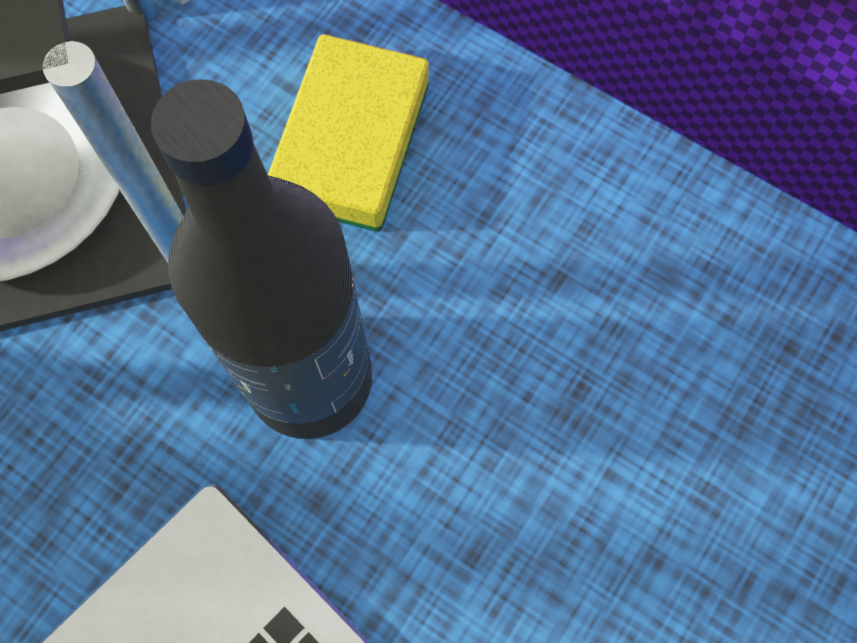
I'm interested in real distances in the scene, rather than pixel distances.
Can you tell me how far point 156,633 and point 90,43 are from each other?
1.252 feet

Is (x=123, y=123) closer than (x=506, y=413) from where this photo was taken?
Yes

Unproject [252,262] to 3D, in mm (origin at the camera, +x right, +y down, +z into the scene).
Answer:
(-67, -23, 393)

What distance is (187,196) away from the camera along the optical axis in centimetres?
35.8

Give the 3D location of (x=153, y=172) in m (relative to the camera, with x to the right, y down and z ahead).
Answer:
(-0.132, -0.071, 0.492)

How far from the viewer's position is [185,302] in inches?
16.77

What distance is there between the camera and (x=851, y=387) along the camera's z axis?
60.9cm

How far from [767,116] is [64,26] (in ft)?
2.013

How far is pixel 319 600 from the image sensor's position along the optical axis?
560 millimetres

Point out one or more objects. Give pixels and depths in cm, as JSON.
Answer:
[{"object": "bottle", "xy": [261, 270], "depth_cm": 39.7}]

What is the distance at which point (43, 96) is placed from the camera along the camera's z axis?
65.7 centimetres

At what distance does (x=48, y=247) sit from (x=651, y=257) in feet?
1.202

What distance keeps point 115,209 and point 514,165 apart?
253 mm

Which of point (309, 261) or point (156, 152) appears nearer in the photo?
point (309, 261)

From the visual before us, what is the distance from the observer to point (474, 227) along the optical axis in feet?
2.115

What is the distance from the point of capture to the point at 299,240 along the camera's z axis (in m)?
0.404

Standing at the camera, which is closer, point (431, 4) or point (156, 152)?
point (156, 152)

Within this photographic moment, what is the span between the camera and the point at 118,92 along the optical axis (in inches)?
26.28
